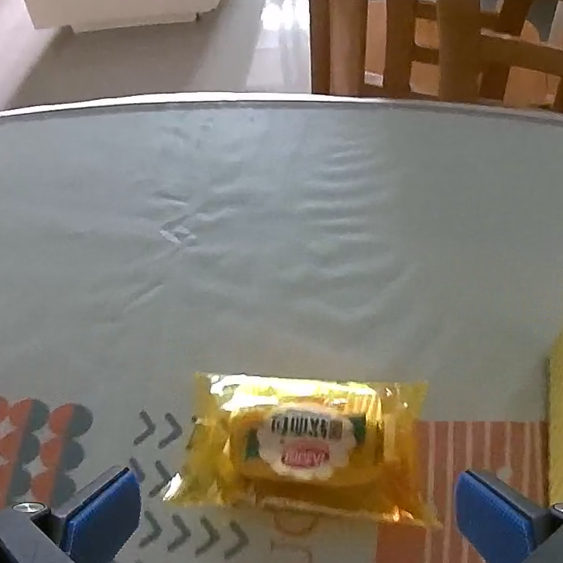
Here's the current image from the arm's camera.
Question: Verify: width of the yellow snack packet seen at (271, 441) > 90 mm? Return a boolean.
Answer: False

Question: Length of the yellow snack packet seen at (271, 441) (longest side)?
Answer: ~100 mm

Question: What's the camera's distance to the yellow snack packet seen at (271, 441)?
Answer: ~240 mm

